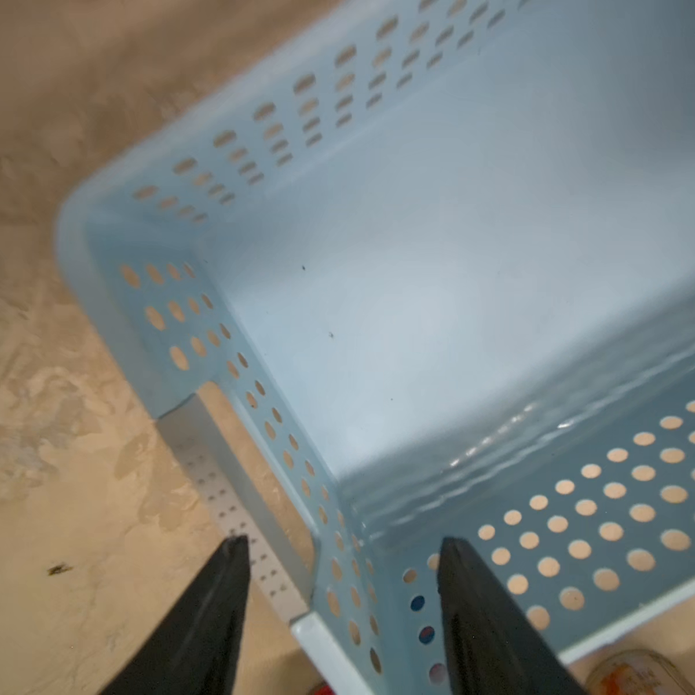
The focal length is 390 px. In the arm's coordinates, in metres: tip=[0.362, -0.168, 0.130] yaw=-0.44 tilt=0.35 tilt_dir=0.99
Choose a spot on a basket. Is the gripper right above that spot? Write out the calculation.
Basket: at (522, 247)
Going straight down, the gripper lands at: (337, 416)
Error right in the image ~ 0.091 m
Error up in the image ~ 0.081 m
Image right, in the arm's axes = (cos(yaw), sin(yaw)) = (cos(-0.44), sin(-0.44)) = (0.905, -0.426)
Image up, in the arm's axes = (-sin(yaw), cos(yaw)) = (0.426, 0.905)
Move = error right * image right + error up * image up = 0.091 * (0.905, -0.426) + 0.081 * (0.426, 0.905) = (0.117, 0.035) m
Goal = tip + move = (0.362, -0.168) + (0.117, 0.035) = (0.479, -0.133) m
Distance to move = sqrt(0.117**2 + 0.035**2) = 0.122 m
Lined up (within 0.02 m)? 0.122 >= 0.02, so no
